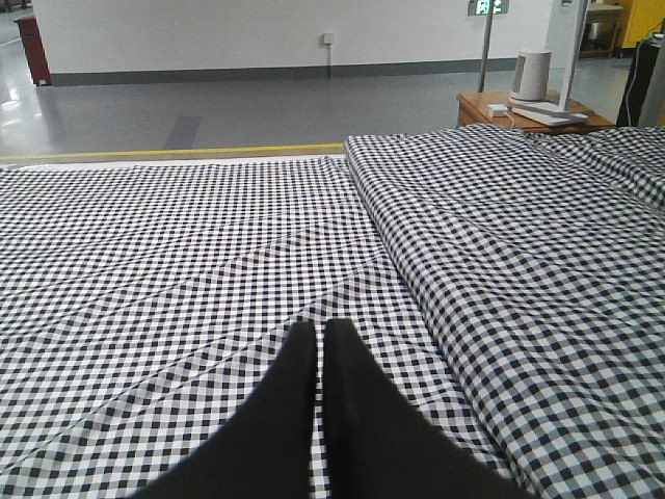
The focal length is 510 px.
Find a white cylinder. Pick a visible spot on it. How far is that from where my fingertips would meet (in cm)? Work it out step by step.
Where the fingertips would meet: at (322, 354), depth ≈ 12.0 cm
White cylinder: at (532, 72), depth ≈ 190.1 cm
Forward = object depth − fingertip depth = 190.1 − 12.0 = 178.1 cm
Right of the fingertips ≈ 77.6 cm
Down from the fingertips ≈ -59.7 cm
Distance = √(forward² + right² + down²) = √(178.1² + 77.6² + (-59.7)²) = 203.2 cm
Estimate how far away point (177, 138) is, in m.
3.380
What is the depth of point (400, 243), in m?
0.945
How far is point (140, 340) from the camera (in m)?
0.801
